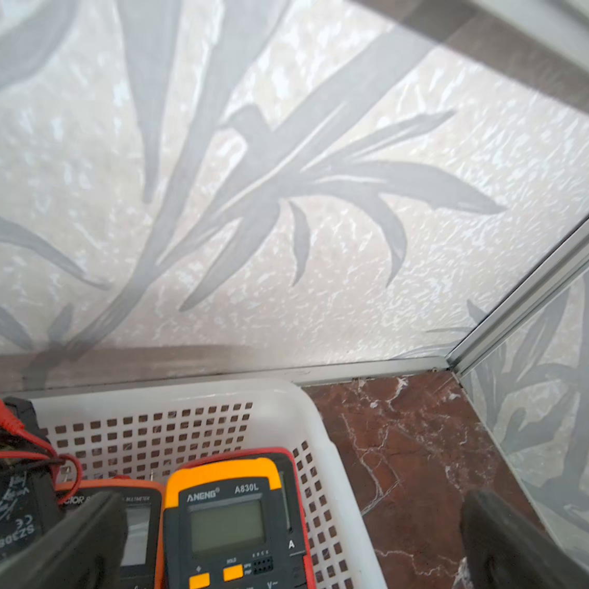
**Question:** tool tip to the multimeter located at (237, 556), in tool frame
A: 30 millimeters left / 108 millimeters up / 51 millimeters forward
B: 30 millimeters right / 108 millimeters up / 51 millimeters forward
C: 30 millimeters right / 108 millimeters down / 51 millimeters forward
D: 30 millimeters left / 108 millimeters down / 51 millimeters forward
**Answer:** D: 30 millimeters left / 108 millimeters down / 51 millimeters forward

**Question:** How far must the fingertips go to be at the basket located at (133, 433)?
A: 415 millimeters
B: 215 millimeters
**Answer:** B: 215 millimeters

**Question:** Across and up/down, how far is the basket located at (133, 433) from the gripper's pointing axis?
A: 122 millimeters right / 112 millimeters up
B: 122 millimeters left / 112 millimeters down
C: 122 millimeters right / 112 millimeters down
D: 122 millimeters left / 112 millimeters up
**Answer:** B: 122 millimeters left / 112 millimeters down

